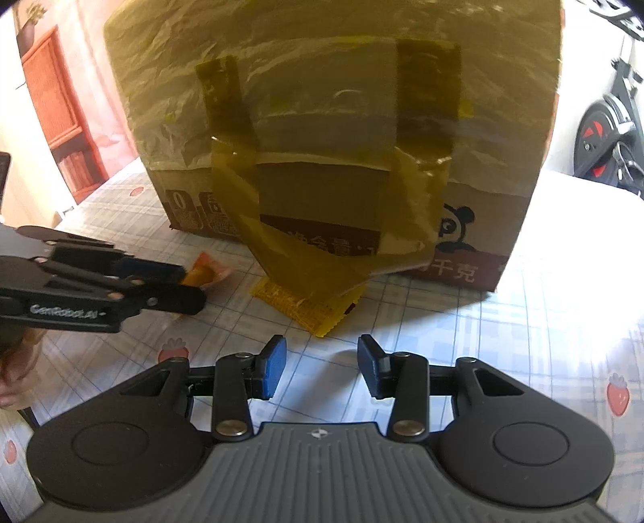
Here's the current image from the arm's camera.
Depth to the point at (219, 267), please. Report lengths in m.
I'd estimate 0.219 metres.
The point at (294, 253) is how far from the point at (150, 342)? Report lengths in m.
Close to 0.123 metres.
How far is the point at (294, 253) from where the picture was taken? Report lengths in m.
The point at (294, 253) sits about 0.156 metres away.
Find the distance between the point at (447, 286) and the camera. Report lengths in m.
Roughly 0.186 metres from the viewpoint.
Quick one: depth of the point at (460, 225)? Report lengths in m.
That's 0.149 metres.
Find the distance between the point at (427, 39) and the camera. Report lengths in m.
That's 0.089 metres.
